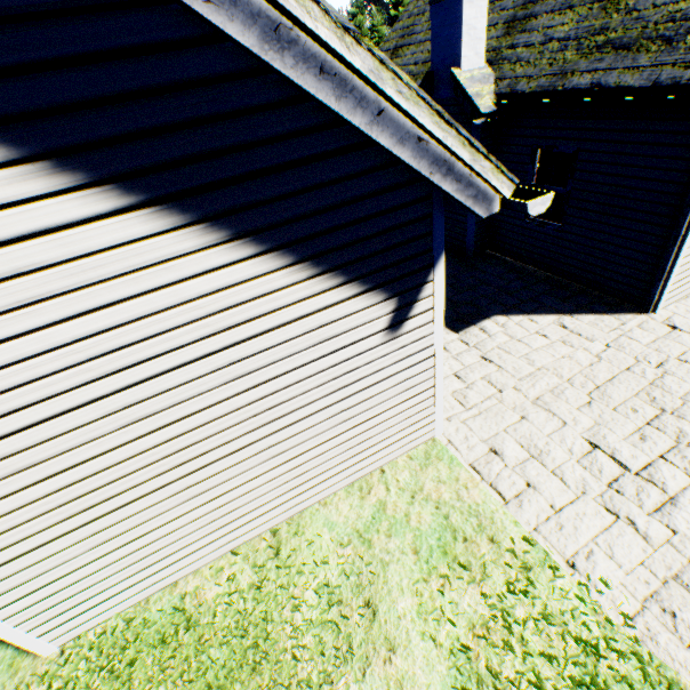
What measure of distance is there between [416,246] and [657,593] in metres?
4.02

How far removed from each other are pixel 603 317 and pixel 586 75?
4078 millimetres

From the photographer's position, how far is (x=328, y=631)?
3.61m

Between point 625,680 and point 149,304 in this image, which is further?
point 625,680

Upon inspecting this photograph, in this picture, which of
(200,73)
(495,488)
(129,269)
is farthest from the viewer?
(495,488)

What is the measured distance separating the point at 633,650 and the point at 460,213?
28.0 feet

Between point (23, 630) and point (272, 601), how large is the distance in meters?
2.40

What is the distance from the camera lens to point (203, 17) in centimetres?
169

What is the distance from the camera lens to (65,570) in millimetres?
3421

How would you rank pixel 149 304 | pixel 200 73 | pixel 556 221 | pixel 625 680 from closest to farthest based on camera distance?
pixel 200 73, pixel 149 304, pixel 625 680, pixel 556 221

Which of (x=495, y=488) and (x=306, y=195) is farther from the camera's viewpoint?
(x=495, y=488)

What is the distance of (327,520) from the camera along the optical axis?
4.52 meters

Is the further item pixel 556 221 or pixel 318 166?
pixel 556 221

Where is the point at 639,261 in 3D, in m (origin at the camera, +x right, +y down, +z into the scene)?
(5.26, -1.49, 6.56)

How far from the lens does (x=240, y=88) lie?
2.29 metres

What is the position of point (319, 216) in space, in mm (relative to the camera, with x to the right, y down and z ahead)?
(-202, -1012, 2907)

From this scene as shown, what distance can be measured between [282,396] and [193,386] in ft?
2.81

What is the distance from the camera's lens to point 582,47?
6.45 metres

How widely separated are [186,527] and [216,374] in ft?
6.33

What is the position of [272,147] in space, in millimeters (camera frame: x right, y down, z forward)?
(-495, -1344, 2525)

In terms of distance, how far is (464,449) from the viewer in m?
5.02

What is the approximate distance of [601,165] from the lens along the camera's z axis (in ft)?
21.4

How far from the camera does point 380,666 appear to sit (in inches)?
131
